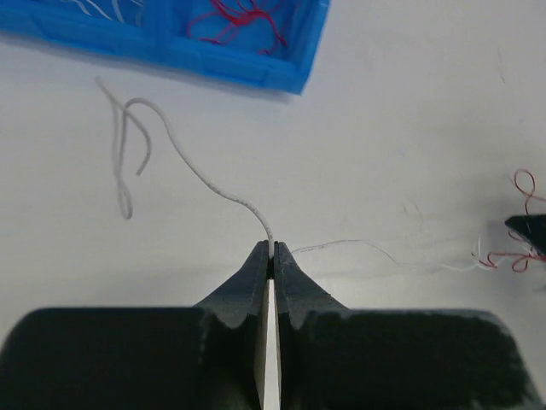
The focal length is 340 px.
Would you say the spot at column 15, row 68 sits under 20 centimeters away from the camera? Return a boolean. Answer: false
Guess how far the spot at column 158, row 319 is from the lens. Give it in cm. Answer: 3 centimeters
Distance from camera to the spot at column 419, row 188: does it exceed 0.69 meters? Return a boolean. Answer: false
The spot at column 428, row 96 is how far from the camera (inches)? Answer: 17 inches
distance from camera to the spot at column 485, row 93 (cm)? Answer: 46 centimeters
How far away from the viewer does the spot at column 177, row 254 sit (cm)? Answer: 32 centimeters
